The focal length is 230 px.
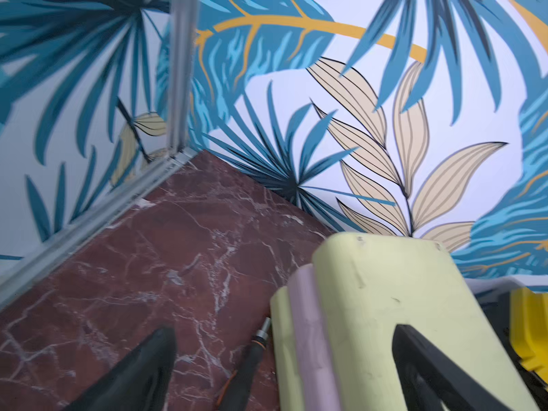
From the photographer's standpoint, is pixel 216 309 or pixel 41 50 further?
pixel 216 309

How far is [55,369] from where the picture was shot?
282mm

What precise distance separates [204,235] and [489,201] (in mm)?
561

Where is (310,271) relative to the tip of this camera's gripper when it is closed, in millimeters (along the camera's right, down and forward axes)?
(45, 31, 208)

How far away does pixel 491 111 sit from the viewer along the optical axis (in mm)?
354

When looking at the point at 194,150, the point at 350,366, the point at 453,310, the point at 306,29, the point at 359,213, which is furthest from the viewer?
the point at 194,150

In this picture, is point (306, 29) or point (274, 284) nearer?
point (306, 29)

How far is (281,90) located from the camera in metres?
0.443

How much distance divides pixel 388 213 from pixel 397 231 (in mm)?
56

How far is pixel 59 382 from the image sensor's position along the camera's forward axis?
0.278m

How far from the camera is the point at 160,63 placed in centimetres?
43.7

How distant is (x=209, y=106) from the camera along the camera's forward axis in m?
0.517

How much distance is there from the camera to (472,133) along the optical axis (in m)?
0.380

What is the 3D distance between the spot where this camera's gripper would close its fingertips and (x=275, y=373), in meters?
0.327

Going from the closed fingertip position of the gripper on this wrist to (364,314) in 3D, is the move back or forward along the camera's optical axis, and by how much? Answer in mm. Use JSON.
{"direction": "forward", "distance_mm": 118}

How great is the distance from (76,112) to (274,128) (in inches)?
12.69

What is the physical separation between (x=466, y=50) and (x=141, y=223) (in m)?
0.582

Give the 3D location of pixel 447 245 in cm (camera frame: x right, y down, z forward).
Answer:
(40.6, 8.8, 52.1)

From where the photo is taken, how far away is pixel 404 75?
0.366m

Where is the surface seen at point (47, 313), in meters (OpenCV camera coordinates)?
(-0.292, 0.130, 0.309)

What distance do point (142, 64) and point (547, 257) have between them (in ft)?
2.833

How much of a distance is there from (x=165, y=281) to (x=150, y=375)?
334 mm

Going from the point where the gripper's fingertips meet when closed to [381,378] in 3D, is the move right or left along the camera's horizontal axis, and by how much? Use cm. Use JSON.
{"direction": "right", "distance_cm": 8.4}

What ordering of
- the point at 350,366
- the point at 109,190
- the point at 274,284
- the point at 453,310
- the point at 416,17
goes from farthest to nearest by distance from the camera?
1. the point at 109,190
2. the point at 274,284
3. the point at 416,17
4. the point at 453,310
5. the point at 350,366

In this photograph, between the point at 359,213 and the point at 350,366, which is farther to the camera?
the point at 359,213

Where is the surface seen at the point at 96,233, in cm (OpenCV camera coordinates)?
(-29.0, 4.2, 39.0)

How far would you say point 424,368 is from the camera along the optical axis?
0.073 metres
